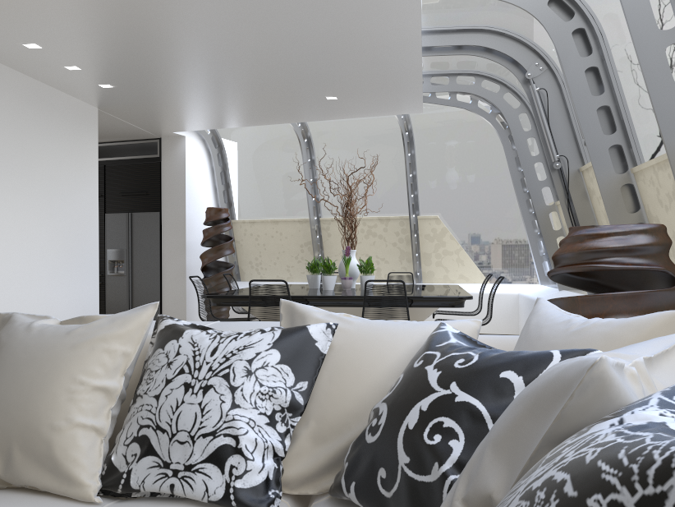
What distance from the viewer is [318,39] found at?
19.9 feet

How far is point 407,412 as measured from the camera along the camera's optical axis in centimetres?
160

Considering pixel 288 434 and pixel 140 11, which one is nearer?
pixel 288 434

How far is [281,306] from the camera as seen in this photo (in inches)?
86.6

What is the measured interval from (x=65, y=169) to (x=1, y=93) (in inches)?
52.2

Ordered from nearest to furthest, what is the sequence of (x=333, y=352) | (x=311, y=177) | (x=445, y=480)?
(x=445, y=480) → (x=333, y=352) → (x=311, y=177)

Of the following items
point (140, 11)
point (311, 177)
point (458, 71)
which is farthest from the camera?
point (311, 177)

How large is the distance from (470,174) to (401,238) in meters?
1.39

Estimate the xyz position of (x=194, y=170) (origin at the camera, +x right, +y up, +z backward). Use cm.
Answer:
(-215, 124, -1092)

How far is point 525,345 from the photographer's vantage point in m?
1.89

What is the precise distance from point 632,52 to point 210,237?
6.59 metres

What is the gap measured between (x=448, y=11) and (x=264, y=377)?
5.29 metres

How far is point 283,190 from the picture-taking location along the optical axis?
11.4m

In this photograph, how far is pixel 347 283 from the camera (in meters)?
7.88

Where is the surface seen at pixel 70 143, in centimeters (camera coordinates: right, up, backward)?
(-295, 121, -805)

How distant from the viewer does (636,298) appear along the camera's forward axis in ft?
9.68

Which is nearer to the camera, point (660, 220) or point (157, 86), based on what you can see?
point (660, 220)

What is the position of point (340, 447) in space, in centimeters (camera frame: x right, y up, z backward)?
(1, -50, -186)

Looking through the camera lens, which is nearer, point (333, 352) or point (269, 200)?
point (333, 352)

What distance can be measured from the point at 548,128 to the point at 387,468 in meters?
5.72

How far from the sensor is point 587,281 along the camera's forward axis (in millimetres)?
3485

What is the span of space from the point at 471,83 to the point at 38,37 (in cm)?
509

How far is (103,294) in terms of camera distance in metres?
11.2
